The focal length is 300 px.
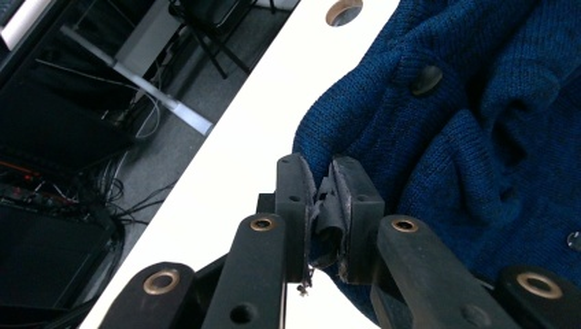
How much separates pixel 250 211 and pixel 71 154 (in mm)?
1674

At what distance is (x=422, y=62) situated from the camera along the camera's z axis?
0.101 metres

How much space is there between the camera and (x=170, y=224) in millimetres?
380

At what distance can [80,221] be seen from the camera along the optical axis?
4.463 feet

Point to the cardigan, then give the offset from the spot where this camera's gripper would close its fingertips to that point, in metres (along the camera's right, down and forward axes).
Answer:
(444, 124), offset (0.051, -0.024, 0.004)

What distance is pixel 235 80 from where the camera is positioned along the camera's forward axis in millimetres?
1527

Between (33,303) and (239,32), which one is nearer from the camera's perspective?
(33,303)

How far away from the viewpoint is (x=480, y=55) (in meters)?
0.114

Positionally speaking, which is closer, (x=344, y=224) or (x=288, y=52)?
(x=344, y=224)

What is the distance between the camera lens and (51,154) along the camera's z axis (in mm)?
1550

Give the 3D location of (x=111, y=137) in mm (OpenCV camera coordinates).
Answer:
(-901, -136, 1489)

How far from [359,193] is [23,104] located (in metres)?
1.639

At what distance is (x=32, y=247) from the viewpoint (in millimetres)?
1215

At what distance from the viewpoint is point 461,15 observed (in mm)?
106

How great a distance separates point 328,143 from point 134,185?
1723 millimetres

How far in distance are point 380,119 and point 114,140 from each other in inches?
66.15

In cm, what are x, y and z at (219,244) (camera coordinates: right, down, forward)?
(-7.8, 8.8, 32.9)

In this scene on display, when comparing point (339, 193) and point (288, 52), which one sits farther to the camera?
point (288, 52)
